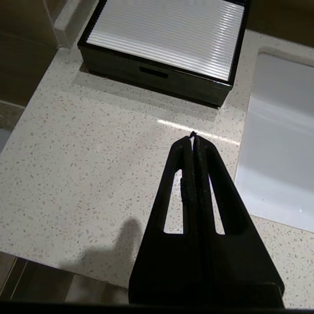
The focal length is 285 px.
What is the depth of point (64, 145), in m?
0.39
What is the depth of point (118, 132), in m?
0.40
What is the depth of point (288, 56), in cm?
49.6
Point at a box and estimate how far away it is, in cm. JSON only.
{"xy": [164, 42], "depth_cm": 38.6}
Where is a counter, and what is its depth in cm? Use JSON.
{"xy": [99, 166], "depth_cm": 38.2}
